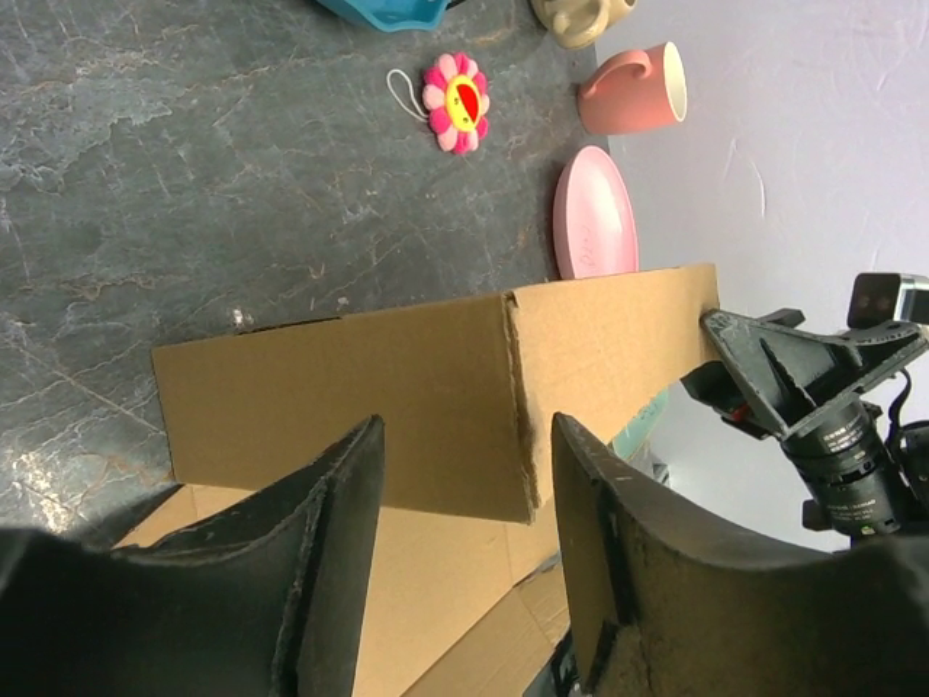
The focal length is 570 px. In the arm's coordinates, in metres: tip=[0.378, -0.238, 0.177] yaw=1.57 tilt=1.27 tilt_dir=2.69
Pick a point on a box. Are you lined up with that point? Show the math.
Box: pixel (469, 376)
Going straight down, the gripper lands at: (182, 427)
Offset right in the picture ≈ 0.004 m
Offset up in the picture ≈ 0.012 m
Picture right, in the arm's axes = (cos(yaw), sin(yaw)) = (cos(1.57), sin(1.57)) = (0.001, 1.000)
Picture up, in the arm's axes = (-sin(yaw), cos(yaw)) = (-1.000, 0.001)
Move = offset right × picture right + offset up × picture up = 0.004 × (0.001, 1.000) + 0.012 × (-1.000, 0.001) = (-0.012, 0.004) m
Target = tip + move = (0.378, -0.238) + (-0.012, 0.004) = (0.366, -0.234) m
Distance to move = √((-0.012)² + 0.004²) = 0.013 m
Lined up (within 0.02 m)? 0.013 < 0.02, so yes
